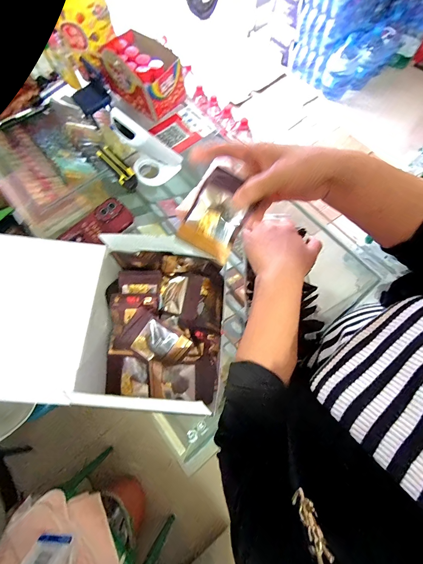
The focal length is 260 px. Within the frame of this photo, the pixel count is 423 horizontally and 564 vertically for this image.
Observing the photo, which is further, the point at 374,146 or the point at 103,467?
the point at 374,146

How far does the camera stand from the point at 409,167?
1336 mm

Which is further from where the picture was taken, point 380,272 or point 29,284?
point 380,272

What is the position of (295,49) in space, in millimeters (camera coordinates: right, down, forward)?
(661, -1828, 2082)

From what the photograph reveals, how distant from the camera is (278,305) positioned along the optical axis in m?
0.344

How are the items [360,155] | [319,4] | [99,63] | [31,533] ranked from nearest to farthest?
1. [360,155]
2. [99,63]
3. [31,533]
4. [319,4]

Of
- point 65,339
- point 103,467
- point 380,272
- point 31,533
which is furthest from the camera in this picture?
point 103,467

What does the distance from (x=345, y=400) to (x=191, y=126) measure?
673mm

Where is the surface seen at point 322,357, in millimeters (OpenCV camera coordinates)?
(146, 99, 346)

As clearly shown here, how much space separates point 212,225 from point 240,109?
2126 millimetres

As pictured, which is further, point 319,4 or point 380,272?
point 319,4

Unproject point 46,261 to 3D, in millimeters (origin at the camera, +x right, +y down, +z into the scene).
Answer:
(-264, -33, 423)

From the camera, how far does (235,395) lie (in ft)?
1.025

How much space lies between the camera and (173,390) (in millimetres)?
445

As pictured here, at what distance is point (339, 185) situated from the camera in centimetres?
28.8

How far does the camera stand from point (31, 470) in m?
1.171

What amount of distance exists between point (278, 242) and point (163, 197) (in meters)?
0.648

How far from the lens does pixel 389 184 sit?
0.283 meters

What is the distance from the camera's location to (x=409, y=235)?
30.6 cm

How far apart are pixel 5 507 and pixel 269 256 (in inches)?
59.24

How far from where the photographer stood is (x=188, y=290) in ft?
1.575

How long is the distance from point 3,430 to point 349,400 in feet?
3.678

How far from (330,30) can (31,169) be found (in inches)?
90.73
